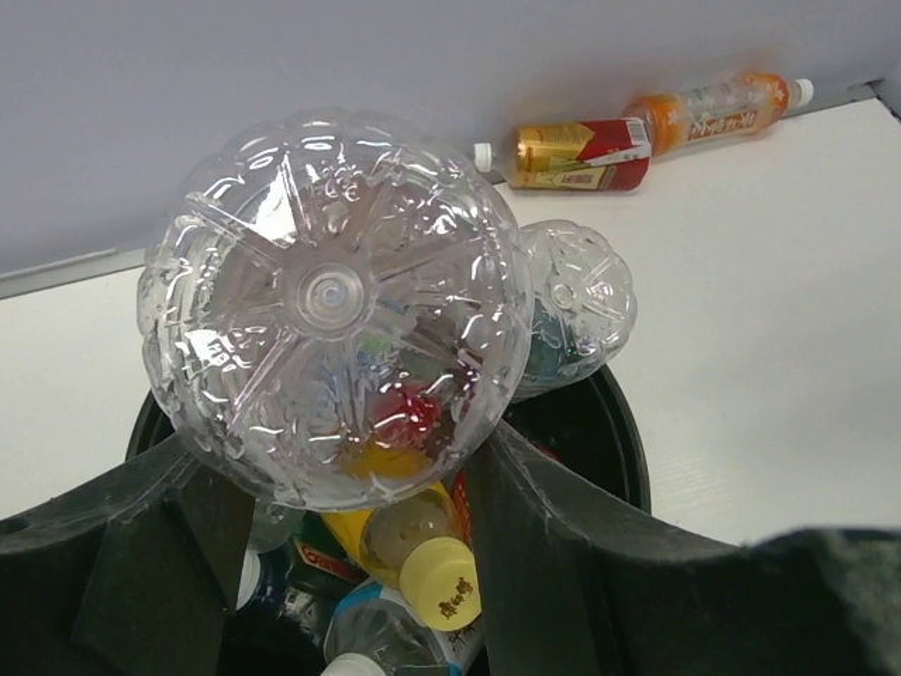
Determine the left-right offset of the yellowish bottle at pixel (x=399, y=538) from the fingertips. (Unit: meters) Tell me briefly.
Best guess: 0.012 metres to the right.
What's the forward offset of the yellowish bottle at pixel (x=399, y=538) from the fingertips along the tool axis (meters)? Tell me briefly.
About 0.013 metres along the axis.
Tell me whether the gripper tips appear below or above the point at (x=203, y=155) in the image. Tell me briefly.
In the image, the gripper tips are below the point at (x=203, y=155).
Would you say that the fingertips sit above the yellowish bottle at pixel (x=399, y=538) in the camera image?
Yes.
